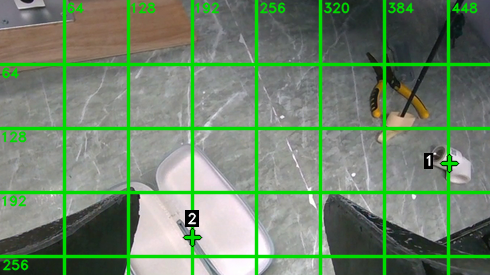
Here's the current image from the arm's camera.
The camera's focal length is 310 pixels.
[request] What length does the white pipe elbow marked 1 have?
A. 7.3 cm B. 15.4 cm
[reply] A
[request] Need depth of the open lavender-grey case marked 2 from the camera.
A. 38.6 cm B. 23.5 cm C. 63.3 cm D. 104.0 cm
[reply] A
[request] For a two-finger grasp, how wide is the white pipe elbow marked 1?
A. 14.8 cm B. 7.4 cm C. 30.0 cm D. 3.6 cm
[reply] D
